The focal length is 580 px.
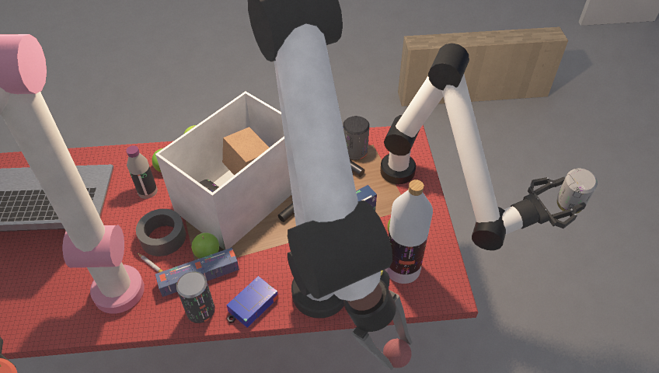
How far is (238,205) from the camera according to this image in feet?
4.561

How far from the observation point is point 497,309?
6.985ft

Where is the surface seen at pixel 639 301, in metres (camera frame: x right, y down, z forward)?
(1.161, 0.429, 2.150)

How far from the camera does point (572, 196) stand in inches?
54.78

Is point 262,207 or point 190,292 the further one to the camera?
point 262,207

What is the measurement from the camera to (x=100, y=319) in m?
1.327

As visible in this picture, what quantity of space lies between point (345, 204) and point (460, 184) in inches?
72.83

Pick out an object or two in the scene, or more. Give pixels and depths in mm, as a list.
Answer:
- bottle (409, 233): 1234 mm
- box (242, 149): 1422 mm
- ball (397, 353): 957 mm

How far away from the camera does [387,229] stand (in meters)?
1.493

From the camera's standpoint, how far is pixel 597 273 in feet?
7.310

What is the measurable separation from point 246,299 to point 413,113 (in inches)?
23.52

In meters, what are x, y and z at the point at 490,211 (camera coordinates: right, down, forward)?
(0.380, 0.060, 1.356)

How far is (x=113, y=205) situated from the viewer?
155.0cm

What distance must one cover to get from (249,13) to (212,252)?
0.698 m

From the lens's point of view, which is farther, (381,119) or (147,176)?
(381,119)

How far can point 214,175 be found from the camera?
158.3 centimetres

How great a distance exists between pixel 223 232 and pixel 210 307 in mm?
188
